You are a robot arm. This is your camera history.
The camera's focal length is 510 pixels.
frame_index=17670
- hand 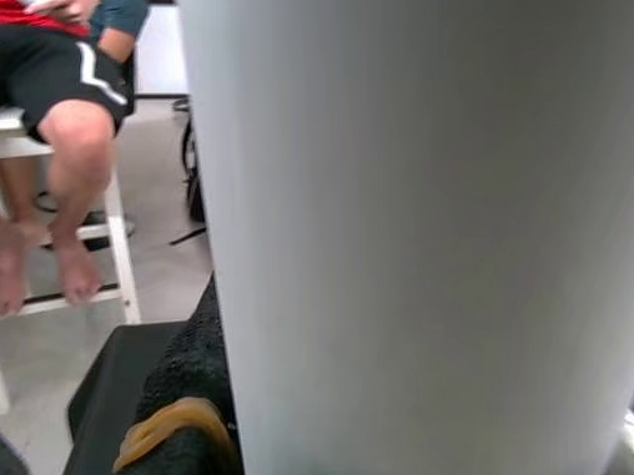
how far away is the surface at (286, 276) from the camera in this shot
It's 5.4 cm away.

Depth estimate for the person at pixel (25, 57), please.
It's 99.6 cm away.

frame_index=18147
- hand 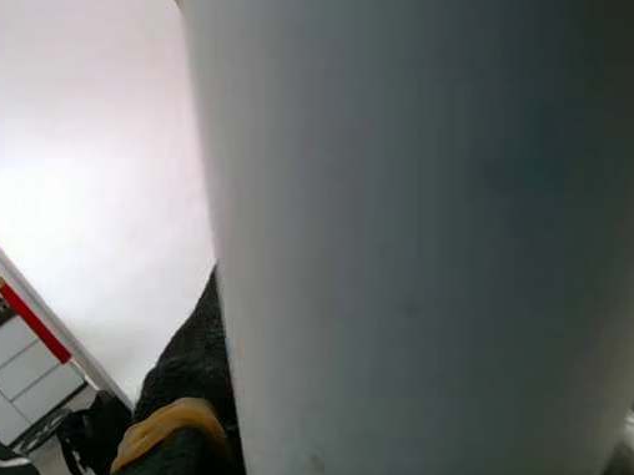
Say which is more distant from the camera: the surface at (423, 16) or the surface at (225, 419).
Probably the surface at (225, 419).

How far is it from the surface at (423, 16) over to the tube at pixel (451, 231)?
I get 2.0 cm.

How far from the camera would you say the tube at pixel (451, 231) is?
4.9 cm.

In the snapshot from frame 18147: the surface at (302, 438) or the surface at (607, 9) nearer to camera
Closer: the surface at (607, 9)

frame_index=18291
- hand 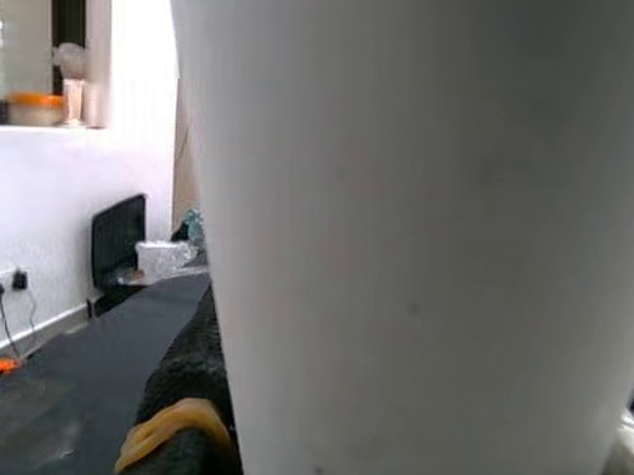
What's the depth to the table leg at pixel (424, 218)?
About 4.9 cm.

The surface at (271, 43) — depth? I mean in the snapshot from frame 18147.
Roughly 4.8 cm.

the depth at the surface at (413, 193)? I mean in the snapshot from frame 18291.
It's about 4.8 cm away.

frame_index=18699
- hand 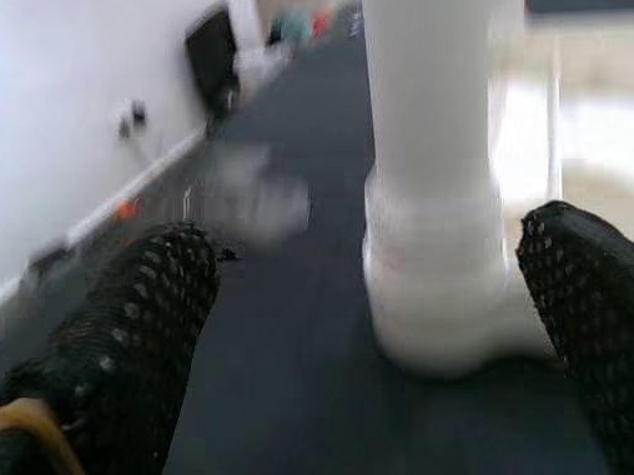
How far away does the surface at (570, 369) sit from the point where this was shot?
It's 8.2 cm away.

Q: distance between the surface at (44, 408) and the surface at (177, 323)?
About 2.4 cm, straight-line.

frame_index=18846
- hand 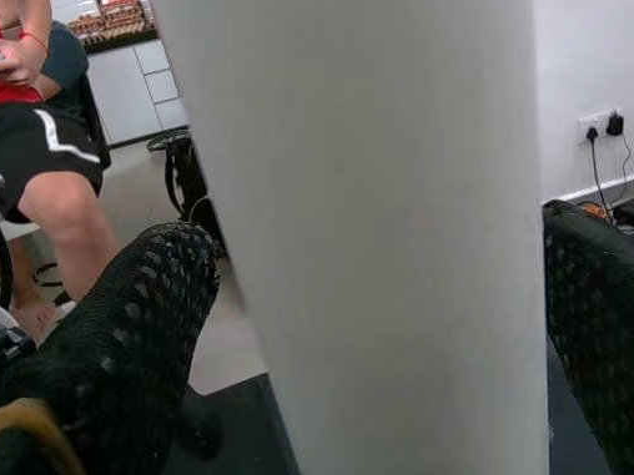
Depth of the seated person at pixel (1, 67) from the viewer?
The seated person at pixel (1, 67) sits about 97.7 cm away.

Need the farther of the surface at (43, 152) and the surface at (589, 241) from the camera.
The surface at (43, 152) is farther.

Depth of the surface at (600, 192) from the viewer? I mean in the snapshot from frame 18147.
The depth is 4.8 cm.

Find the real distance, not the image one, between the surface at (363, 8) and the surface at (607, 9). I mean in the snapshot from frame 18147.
They're about 2.1 cm apart.

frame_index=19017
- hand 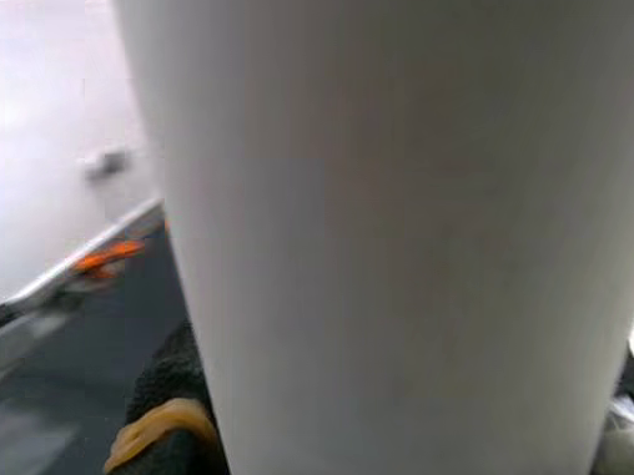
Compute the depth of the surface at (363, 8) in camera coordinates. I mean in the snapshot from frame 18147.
Close to 4.4 cm.

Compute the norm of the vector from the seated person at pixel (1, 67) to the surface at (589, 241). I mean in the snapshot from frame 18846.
Approximately 116.6 cm.

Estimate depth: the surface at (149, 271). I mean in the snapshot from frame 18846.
I'd estimate 7.7 cm.

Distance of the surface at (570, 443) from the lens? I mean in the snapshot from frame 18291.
That's 6.2 cm.

